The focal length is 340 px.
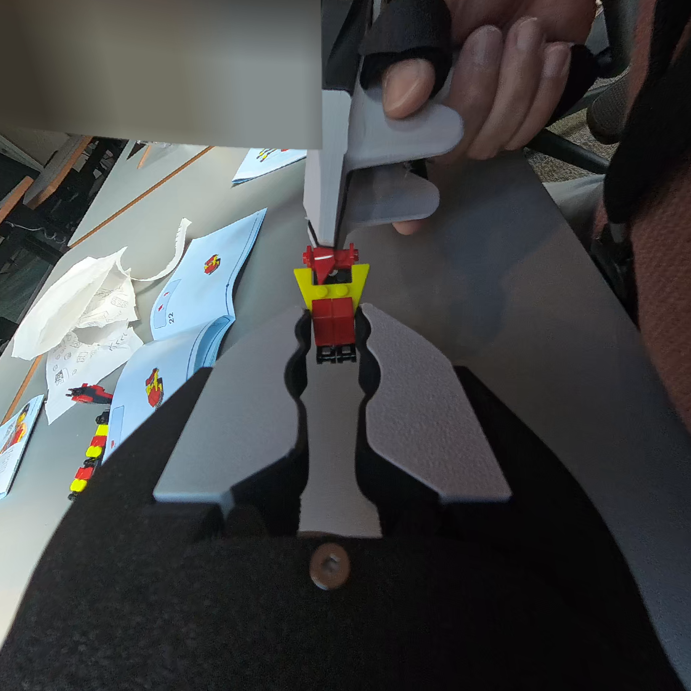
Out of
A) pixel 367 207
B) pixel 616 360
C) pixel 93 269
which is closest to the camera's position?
pixel 616 360

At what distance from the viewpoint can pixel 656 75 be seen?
82mm

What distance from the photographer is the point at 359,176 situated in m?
0.166

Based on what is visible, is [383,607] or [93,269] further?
[93,269]

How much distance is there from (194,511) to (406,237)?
0.196 metres

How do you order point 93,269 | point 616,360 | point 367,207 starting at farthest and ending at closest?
point 93,269, point 367,207, point 616,360

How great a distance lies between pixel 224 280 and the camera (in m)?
0.278

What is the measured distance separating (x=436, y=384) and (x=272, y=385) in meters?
0.042

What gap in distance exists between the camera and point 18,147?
147.08 inches

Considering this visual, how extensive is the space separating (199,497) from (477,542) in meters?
0.049

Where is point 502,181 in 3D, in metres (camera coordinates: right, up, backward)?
(0.091, 0.097, -0.199)

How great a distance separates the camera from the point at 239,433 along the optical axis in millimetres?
74

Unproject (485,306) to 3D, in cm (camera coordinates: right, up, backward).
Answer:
(6.8, 1.9, -16.9)

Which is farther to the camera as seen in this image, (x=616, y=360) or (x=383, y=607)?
(x=616, y=360)

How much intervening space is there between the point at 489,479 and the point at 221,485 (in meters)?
0.051

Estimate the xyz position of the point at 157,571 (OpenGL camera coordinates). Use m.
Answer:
(-0.027, -0.032, -0.049)

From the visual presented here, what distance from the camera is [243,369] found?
0.299 feet

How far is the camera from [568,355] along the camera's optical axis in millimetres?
141

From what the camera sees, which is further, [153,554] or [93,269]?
[93,269]

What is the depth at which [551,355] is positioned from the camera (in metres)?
0.144

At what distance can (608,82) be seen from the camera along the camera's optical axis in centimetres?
98.3

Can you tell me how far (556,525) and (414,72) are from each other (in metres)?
0.146
